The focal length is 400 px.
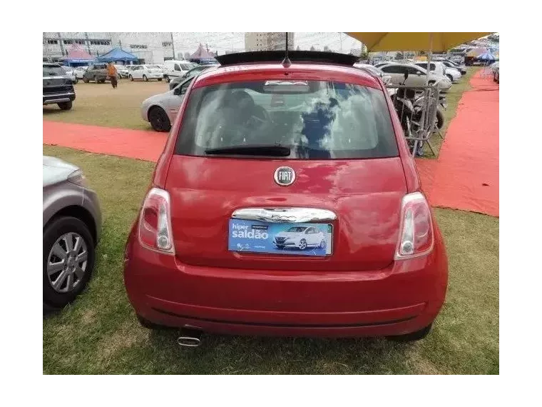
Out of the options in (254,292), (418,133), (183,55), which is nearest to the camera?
(254,292)

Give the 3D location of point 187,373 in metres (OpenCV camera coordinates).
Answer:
(-0.48, 0.98, 2.30)

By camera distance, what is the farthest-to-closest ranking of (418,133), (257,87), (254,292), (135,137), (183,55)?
(183,55)
(135,137)
(418,133)
(257,87)
(254,292)

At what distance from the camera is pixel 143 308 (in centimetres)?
206

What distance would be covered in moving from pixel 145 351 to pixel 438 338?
6.14 feet

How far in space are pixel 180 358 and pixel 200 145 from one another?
1.28 metres

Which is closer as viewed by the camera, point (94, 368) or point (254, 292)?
point (254, 292)

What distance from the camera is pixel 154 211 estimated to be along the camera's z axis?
2.00 m

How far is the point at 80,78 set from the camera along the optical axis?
34.9 m

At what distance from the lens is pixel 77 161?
7207 millimetres

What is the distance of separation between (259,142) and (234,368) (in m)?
1.31

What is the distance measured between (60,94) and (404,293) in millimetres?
14631

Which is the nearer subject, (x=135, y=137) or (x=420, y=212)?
(x=420, y=212)

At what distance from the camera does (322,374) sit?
2.31 m

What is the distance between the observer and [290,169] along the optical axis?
6.43 feet

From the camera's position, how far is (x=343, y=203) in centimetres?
186

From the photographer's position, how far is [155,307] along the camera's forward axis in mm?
2008

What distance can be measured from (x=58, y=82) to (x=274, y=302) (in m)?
14.4

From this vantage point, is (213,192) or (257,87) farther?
(257,87)

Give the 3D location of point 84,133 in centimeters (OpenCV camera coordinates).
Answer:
(-467, -176, 997)

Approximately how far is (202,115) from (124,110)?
13.6 m

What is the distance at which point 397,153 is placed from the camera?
6.85 ft

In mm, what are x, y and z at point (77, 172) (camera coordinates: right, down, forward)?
(-1444, -231, 2967)
